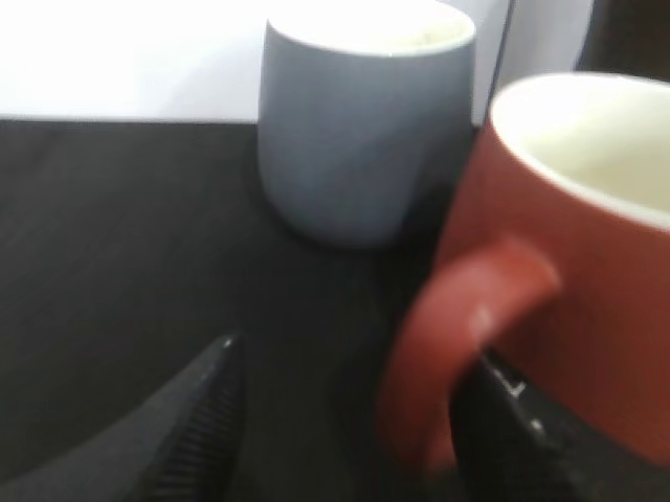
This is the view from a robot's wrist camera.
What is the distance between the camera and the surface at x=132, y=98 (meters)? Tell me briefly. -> The z-distance from the camera to the surface at x=132, y=98 is 0.302 m.
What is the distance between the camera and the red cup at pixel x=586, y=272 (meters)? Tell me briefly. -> The z-distance from the camera to the red cup at pixel x=586, y=272 is 0.096 m.
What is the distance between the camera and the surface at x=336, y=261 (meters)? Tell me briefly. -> The z-distance from the camera to the surface at x=336, y=261 is 0.202 m.
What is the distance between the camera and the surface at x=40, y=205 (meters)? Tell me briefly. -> The z-distance from the camera to the surface at x=40, y=205 is 0.227 m.
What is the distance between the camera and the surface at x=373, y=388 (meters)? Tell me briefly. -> The z-distance from the camera to the surface at x=373, y=388 is 0.156 m.
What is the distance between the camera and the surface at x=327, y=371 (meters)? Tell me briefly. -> The z-distance from the camera to the surface at x=327, y=371 is 0.160 m.
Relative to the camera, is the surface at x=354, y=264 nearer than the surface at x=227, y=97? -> Yes
